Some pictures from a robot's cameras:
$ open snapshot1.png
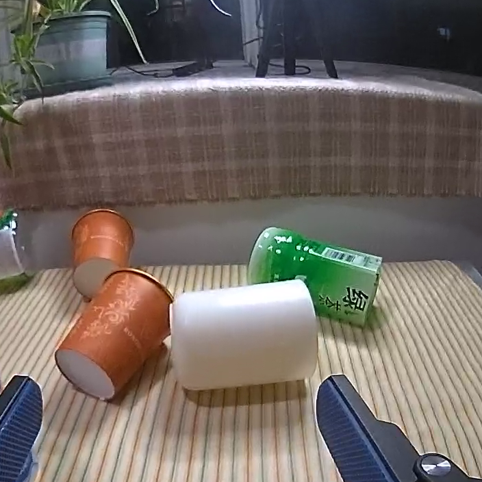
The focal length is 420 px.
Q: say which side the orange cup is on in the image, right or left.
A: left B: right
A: A
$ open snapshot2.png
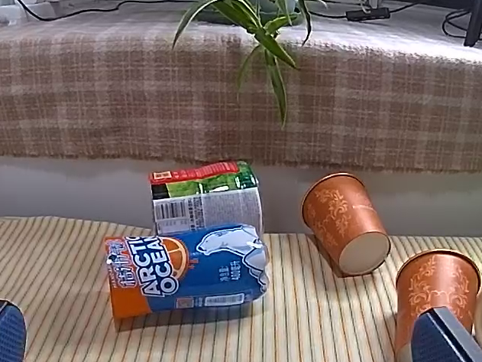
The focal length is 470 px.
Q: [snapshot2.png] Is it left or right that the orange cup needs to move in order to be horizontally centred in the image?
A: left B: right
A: A
